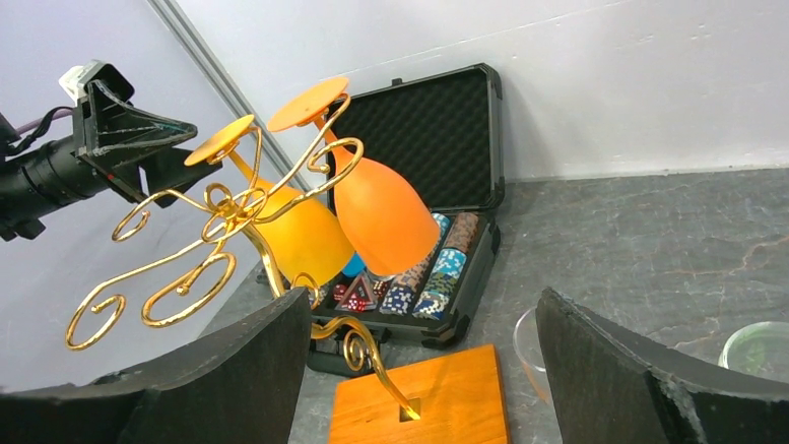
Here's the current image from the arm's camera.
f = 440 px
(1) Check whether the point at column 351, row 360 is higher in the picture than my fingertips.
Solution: No.
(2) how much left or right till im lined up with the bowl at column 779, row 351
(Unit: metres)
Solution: Roughly 0.206 m to the right for the bowl at column 779, row 351.
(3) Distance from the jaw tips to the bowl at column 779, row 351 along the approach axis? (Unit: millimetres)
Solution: That'd be 31 mm.
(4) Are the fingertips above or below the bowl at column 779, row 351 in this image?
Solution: In the image, the fingertips are above the bowl at column 779, row 351.
